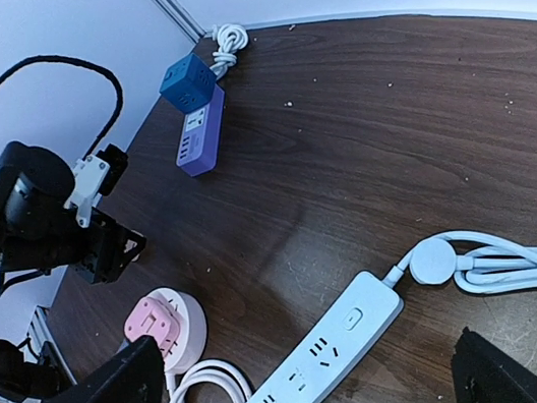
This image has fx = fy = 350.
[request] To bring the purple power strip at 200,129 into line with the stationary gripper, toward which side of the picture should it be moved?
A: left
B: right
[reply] B
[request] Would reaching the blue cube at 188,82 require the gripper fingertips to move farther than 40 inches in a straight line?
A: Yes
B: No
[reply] B
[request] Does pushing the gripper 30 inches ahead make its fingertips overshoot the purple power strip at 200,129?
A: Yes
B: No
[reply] A
